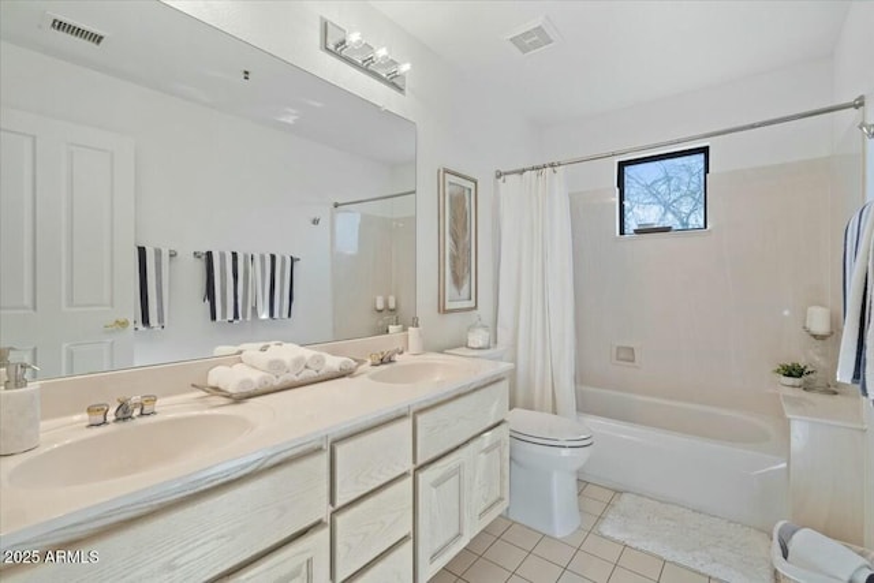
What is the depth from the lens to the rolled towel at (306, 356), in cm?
135.6
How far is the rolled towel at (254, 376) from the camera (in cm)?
119.4
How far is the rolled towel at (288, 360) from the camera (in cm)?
129.9
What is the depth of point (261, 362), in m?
1.25
